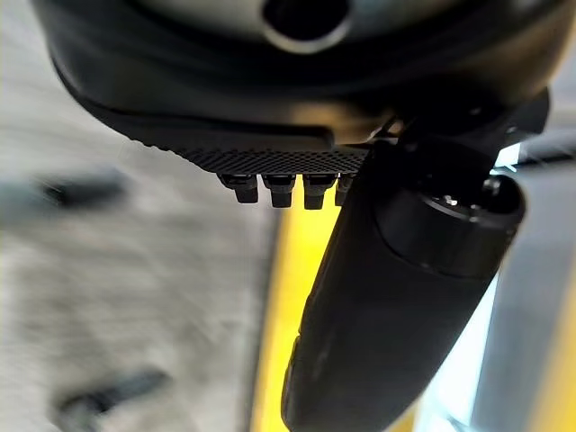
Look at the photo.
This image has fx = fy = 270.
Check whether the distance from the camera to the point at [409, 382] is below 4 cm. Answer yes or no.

no

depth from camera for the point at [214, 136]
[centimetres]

6.3 cm

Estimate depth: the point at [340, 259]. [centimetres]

6.1 cm

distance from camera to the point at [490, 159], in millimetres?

52 mm

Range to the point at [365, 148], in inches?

2.7 in

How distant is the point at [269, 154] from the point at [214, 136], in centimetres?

1.7 cm

